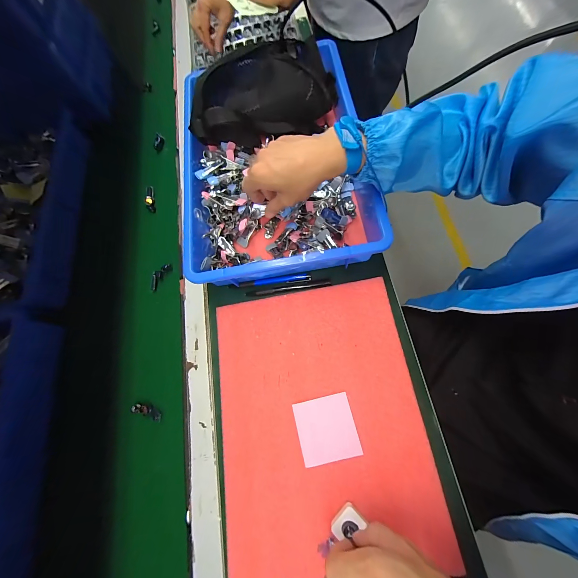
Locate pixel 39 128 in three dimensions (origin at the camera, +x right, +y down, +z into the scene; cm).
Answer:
(-50.4, -32.5, 49.7)

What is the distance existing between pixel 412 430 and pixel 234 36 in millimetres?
865

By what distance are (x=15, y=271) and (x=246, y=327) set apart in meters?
0.378

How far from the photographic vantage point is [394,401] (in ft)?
1.053

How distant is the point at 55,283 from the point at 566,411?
2.260 ft

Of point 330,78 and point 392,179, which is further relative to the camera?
point 330,78

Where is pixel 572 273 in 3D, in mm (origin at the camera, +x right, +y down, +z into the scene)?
(243, -13, 211)

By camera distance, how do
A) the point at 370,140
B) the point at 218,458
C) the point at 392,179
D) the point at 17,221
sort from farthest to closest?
the point at 17,221
the point at 218,458
the point at 392,179
the point at 370,140

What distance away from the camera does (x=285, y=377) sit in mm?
352

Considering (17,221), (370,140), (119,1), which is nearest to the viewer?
(370,140)

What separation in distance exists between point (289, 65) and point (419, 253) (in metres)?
0.956

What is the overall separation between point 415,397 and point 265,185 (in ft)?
1.092

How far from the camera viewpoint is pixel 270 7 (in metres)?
0.417

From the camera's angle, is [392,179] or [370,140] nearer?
[370,140]

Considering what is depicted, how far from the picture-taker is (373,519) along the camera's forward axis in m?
0.283

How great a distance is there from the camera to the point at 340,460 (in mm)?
310

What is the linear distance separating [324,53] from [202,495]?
0.722m

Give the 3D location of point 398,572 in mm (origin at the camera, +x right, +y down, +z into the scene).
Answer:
(94, 243, 211)

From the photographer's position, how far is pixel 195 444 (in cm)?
34.5

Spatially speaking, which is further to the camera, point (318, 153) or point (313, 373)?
point (313, 373)

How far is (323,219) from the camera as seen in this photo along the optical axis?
0.388 metres

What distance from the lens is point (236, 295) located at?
0.406 metres

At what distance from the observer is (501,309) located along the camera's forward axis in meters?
0.268
